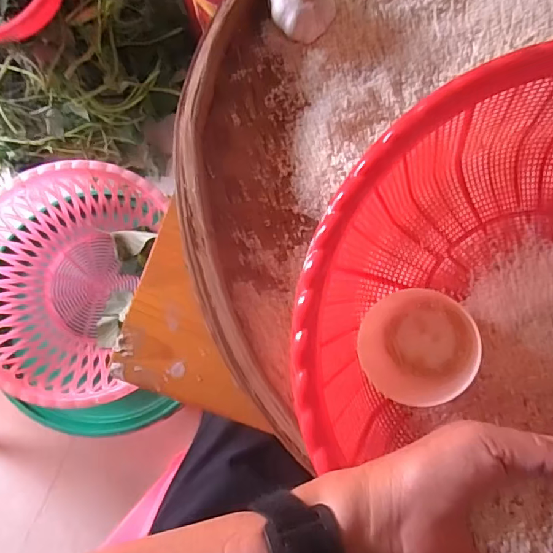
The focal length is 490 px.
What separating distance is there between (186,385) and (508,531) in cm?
25.6

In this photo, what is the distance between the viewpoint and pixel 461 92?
27.6 cm

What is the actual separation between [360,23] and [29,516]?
112.9 cm

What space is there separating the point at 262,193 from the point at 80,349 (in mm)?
337

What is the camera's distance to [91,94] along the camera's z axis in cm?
96.3

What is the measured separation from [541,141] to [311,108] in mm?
188

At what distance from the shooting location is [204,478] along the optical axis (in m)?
0.445

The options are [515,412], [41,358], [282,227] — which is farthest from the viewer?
[41,358]

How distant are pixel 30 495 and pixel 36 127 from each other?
2.529 ft

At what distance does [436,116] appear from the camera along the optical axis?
28.1 centimetres

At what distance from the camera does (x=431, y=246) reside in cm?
39.0

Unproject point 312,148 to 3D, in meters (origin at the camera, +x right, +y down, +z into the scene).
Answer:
(0.031, -0.111, 0.420)

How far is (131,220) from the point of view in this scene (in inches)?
24.24

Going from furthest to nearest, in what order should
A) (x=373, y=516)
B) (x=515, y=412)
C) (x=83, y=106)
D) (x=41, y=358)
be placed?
(x=83, y=106) → (x=41, y=358) → (x=515, y=412) → (x=373, y=516)

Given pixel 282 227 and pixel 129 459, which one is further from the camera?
pixel 129 459

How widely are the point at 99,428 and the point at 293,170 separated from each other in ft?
1.385

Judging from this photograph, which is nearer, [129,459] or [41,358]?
[41,358]

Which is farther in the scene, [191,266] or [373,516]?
[191,266]

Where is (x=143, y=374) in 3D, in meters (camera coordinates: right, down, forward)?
(-0.113, 0.083, 0.415)

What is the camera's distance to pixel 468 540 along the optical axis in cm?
26.1

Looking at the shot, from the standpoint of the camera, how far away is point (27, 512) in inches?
41.04

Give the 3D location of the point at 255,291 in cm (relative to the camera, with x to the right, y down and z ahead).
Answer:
(-1.8, 1.2, 41.3)

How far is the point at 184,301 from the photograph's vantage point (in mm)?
424
